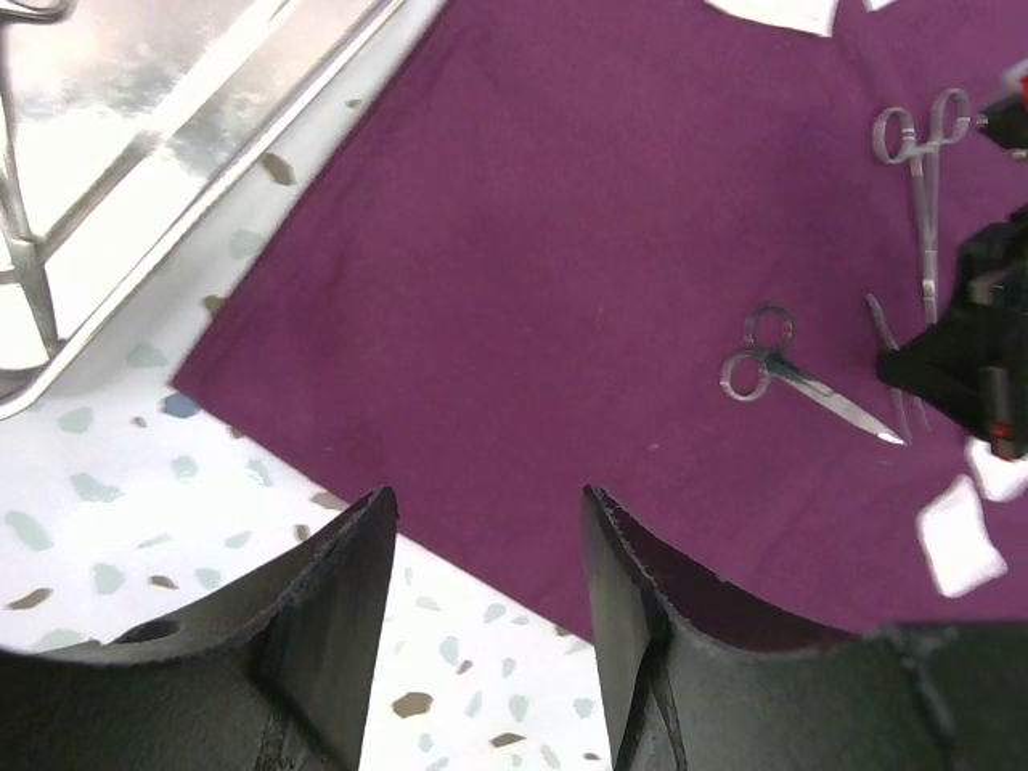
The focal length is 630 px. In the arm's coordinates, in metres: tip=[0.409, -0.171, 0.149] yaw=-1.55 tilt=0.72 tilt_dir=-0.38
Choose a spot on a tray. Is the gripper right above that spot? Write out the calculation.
Tray: pixel (140, 105)
Where the gripper would land: (403, 392)
Gap right in the image ≈ -0.090 m
Gap up in the image ≈ 0.109 m
Image right, in the arm's axes = (cos(yaw), sin(yaw)) = (cos(-1.55), sin(-1.55)) = (0.021, -1.000)
Image up, in the arm's axes = (-sin(yaw), cos(yaw)) = (1.000, 0.021)
Move = gap right × image right + gap up × image up = -0.090 × (0.021, -1.000) + 0.109 × (1.000, 0.021) = (0.107, 0.092) m
New position = tip + move = (0.409, -0.171) + (0.107, 0.092) = (0.516, -0.079) m
Length of the move = √(0.107² + 0.092²) = 0.141 m
Lined up (within 0.02 m)? 0.141 ≥ 0.02, so no
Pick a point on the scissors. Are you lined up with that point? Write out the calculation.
Scissors: pixel (773, 365)
Where the gripper would land: (403, 392)
Gap right in the image ≈ 0.193 m
Gap up in the image ≈ 0.004 m
Image right, in the arm's axes = (cos(yaw), sin(yaw)) = (cos(-1.55), sin(-1.55)) = (0.021, -1.000)
Image up, in the arm's axes = (-sin(yaw), cos(yaw)) = (1.000, 0.021)
Move = gap right × image right + gap up × image up = 0.193 × (0.021, -1.000) + 0.004 × (1.000, 0.021) = (0.008, -0.193) m
New position = tip + move = (0.409, -0.171) + (0.008, -0.193) = (0.417, -0.364) m
Length of the move = √(0.008² + (-0.193)²) = 0.193 m
Lined up (within 0.02 m)? 0.193 ≥ 0.02, so no
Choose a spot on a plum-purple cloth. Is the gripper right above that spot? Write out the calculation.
Plum-purple cloth: pixel (487, 322)
Where the gripper would land: (403, 392)
Gap right in the image ≈ 0.038 m
Gap up in the image ≈ 0.029 m
Image right, in the arm's axes = (cos(yaw), sin(yaw)) = (cos(-1.55), sin(-1.55)) = (0.021, -1.000)
Image up, in the arm's axes = (-sin(yaw), cos(yaw)) = (1.000, 0.021)
Move = gap right × image right + gap up × image up = 0.038 × (0.021, -1.000) + 0.029 × (1.000, 0.021) = (0.030, -0.037) m
New position = tip + move = (0.409, -0.171) + (0.030, -0.037) = (0.439, -0.208) m
Length of the move = √(0.030² + (-0.037)²) = 0.048 m
Lined up (within 0.02 m)? 0.048 ≥ 0.02, so no
